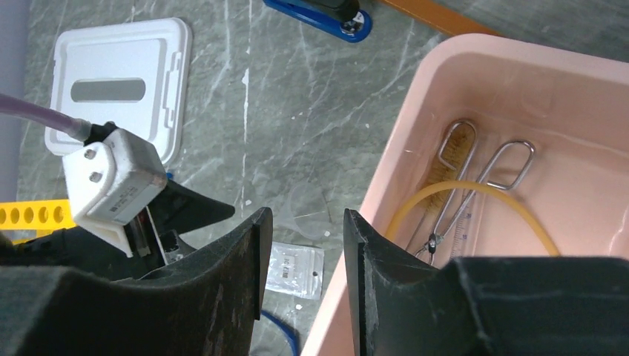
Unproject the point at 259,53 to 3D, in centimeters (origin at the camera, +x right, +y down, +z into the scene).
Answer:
(-8.0, -16.0, 41.9)

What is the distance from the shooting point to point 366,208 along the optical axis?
21.1cm

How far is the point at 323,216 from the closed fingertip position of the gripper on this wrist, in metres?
0.227

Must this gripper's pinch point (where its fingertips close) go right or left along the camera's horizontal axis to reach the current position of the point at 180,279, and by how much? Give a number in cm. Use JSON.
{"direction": "left", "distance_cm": 2.6}

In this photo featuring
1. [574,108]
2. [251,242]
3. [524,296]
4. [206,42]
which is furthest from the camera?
[206,42]

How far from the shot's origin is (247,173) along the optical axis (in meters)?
0.416

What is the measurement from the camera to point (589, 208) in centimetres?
27.8

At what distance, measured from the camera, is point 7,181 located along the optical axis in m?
0.597

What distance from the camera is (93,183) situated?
0.169 metres

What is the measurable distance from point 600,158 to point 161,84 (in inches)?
20.38

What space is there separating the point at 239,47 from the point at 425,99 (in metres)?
0.313

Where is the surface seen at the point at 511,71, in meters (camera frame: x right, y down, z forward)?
(0.117, -0.064, 0.195)

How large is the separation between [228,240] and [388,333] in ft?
0.200

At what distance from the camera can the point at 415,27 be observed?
34.9 centimetres

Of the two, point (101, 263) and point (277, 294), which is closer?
point (101, 263)

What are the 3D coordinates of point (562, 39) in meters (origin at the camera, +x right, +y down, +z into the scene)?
(0.226, -0.128, 0.297)

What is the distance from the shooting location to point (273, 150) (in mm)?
403

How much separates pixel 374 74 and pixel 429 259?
0.679 ft

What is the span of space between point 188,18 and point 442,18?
35.6 cm

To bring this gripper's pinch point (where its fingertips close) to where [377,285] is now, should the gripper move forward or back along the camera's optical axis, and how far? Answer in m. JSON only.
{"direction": "back", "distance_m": 0.086}

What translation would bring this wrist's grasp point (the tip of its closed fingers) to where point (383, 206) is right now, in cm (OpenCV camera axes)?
(4.8, 0.2, 6.9)

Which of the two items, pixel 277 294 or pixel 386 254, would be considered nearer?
pixel 386 254

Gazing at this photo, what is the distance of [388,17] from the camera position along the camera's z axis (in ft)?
1.180

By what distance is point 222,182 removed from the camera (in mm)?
429

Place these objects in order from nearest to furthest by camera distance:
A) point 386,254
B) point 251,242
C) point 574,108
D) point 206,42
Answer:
point 386,254
point 251,242
point 574,108
point 206,42

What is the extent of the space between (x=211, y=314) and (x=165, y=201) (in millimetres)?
240

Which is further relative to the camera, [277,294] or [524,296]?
[277,294]
